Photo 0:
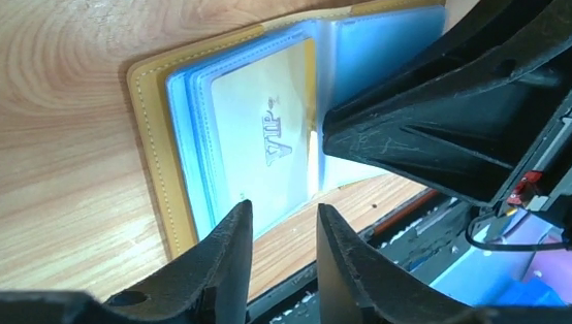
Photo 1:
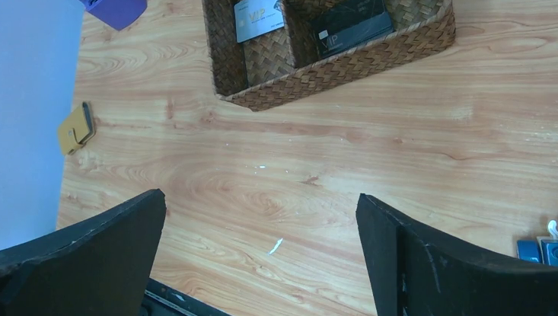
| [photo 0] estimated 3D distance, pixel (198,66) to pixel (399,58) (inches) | 4.3 |
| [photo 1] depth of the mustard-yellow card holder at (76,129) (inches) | 25.8 |
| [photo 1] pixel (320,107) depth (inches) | 16.0 |
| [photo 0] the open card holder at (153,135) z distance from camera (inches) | 6.6 |
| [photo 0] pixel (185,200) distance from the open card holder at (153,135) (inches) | 1.5 |
